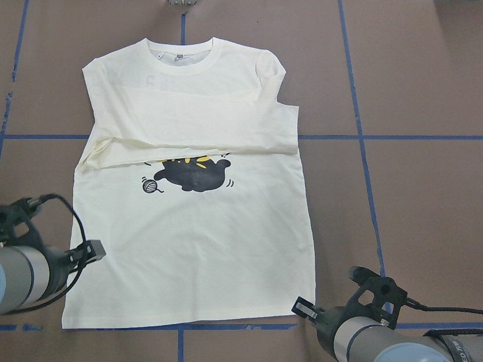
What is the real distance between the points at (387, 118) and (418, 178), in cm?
15.5
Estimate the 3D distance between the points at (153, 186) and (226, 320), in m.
0.308
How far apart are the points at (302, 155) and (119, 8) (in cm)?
59.6
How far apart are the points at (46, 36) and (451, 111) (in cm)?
97.7
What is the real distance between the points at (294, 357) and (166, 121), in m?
0.546
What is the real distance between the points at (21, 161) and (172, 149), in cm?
32.8
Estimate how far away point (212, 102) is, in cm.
93.0
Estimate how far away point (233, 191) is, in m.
0.851
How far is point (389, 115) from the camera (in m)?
0.928
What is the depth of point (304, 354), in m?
0.742
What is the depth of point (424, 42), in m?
1.002
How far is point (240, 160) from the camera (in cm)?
87.7
